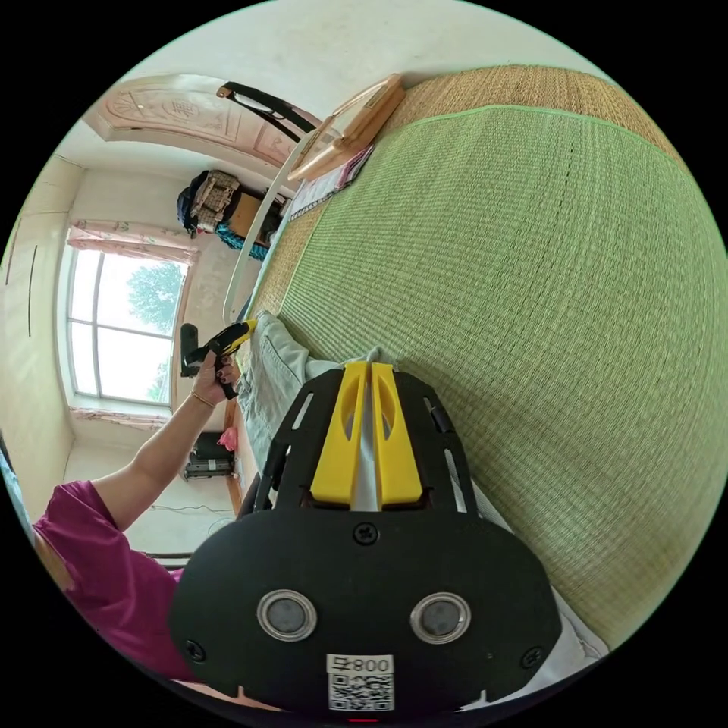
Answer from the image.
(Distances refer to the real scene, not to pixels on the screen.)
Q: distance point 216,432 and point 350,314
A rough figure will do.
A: 4283 millimeters
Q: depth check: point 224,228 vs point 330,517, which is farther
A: point 224,228
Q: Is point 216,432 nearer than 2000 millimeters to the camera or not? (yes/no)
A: no
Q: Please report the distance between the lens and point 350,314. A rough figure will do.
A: 317 millimeters
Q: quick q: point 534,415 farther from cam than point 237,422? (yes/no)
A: no
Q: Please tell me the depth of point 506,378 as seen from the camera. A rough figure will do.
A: 160 millimeters
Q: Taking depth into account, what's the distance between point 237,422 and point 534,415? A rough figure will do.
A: 3908 millimeters
